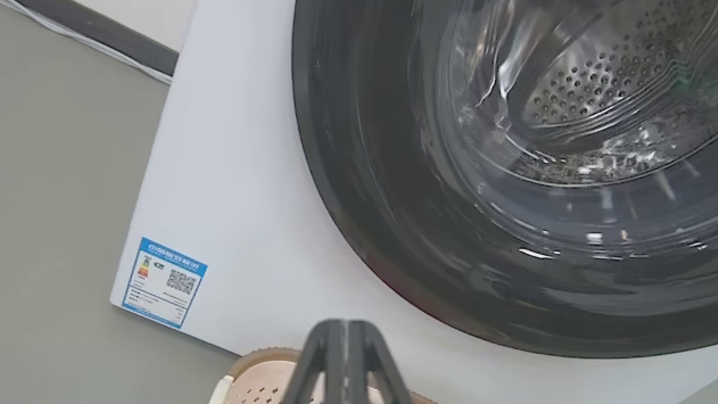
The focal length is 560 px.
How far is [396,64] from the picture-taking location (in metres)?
0.41

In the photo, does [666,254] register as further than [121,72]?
No

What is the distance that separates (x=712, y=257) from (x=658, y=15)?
0.660 feet

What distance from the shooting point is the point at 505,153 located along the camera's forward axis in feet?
1.60

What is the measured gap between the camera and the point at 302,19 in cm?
38.7

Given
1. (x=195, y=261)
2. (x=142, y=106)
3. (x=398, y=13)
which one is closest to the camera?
(x=398, y=13)

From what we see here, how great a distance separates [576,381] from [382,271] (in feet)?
0.91

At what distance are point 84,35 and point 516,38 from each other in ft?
2.71

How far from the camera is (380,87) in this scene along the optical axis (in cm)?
42.1

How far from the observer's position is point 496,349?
58.1 centimetres

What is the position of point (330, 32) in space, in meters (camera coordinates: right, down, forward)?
(-0.020, -0.114, 0.389)

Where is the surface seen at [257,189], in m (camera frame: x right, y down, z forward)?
(-0.090, -0.010, 0.495)

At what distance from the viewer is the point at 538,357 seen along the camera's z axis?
0.58m

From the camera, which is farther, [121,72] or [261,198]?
[121,72]

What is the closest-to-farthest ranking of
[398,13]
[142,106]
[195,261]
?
1. [398,13]
2. [195,261]
3. [142,106]

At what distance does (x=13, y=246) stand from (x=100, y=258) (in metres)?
0.09

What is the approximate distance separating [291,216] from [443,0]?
8.71 inches

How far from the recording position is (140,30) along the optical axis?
0.97 m

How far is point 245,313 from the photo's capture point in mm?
590

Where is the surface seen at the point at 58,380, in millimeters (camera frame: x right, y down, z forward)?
(-301, 178, 535)

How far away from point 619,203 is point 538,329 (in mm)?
133

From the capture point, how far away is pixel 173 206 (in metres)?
0.52
